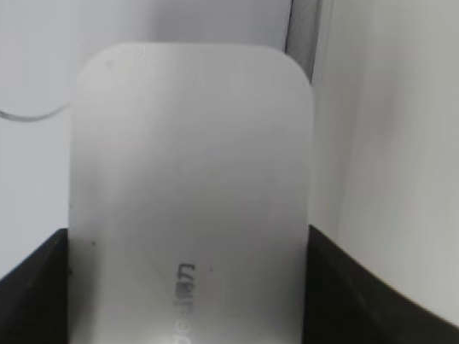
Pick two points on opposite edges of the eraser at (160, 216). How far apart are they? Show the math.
Real size ≈ 5.9 cm
Opposite edges: (69, 213), (307, 222)
Size in pixels = √((307 - 69)² + (222 - 213)²) = 238 px
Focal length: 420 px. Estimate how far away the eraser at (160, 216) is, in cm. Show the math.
Distance from the camera = focal length · real size / size in pixels = 420 · 5.9 / 238 = 10.4 cm
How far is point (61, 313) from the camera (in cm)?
10.0
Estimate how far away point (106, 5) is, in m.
0.20
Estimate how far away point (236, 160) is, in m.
0.10
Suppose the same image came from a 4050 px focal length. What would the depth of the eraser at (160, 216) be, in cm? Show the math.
Distance from the camera = focal length · real size / size in pixels = 4050 · 5.9 / 238 = 100.4 cm
